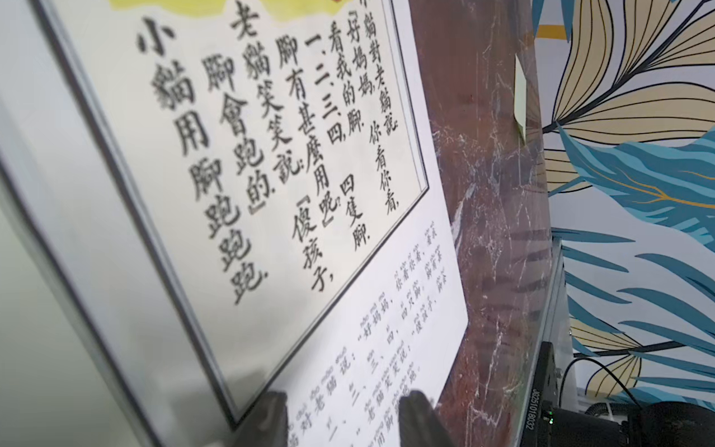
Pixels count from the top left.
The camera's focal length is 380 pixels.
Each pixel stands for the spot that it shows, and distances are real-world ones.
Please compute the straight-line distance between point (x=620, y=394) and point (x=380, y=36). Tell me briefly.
The estimated distance from point (x=380, y=36) to point (x=620, y=394) is 0.755 m.
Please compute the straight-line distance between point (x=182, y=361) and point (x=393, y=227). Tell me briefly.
The estimated distance from point (x=393, y=227) to point (x=182, y=361) is 0.097 m.
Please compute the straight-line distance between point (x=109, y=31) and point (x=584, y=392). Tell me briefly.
The estimated distance from point (x=584, y=392) to point (x=109, y=31) is 0.835 m.
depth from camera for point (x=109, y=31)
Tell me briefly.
Point (x=109, y=31) appears at a camera distance of 0.065 m.
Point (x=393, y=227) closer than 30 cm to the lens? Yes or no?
Yes
